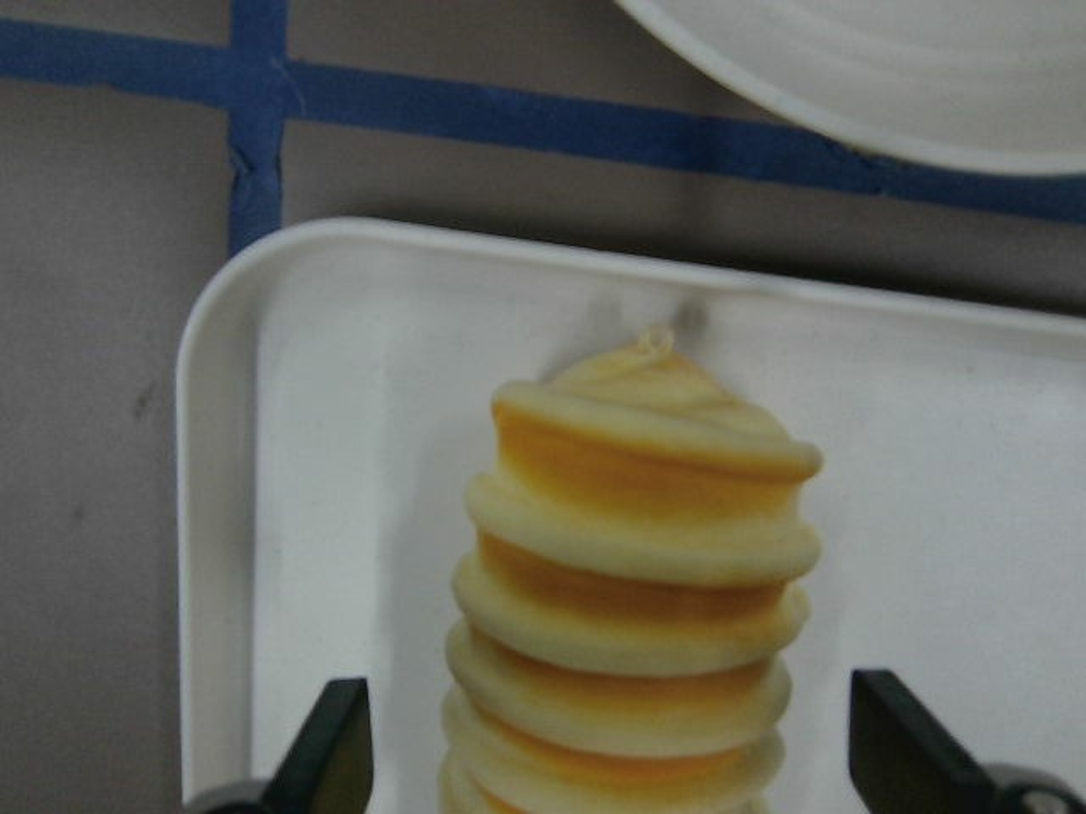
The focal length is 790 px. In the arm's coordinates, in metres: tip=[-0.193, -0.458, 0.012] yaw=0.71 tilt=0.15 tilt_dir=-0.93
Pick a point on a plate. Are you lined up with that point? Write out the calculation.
Plate: pixel (947, 83)
Spot straight below the gripper: (605, 692)
Offset right in the image ≈ 0.057 m
Offset up in the image ≈ 0.113 m
Image right, in the arm's axes = (cos(yaw), sin(yaw)) = (cos(0.71), sin(0.71)) = (0.758, 0.652)
Image up, in the arm's axes = (-sin(yaw), cos(yaw)) = (-0.652, 0.758)
Move = offset right × image right + offset up × image up = 0.057 × (0.758, 0.652) + 0.113 × (-0.652, 0.758) = (-0.030, 0.123) m
Target = tip + move = (-0.193, -0.458) + (-0.030, 0.123) = (-0.223, -0.335) m
Distance to move = √((-0.030)² + 0.123²) = 0.127 m
Lined up (within 0.02 m)? 0.127 ≥ 0.02, so no
